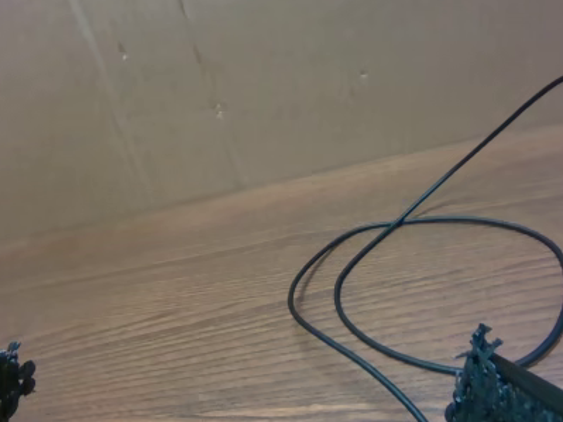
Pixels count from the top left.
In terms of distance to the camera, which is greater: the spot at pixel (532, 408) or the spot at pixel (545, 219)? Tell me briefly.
The spot at pixel (545, 219), by depth.

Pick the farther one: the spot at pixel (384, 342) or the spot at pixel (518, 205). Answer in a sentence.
The spot at pixel (518, 205) is further.

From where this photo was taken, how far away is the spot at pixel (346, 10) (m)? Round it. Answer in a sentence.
It's about 0.54 m away.

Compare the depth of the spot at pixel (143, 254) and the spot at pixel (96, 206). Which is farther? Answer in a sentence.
I think the spot at pixel (96, 206).

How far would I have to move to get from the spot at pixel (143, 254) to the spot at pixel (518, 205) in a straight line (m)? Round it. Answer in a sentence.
The distance is about 0.41 m.

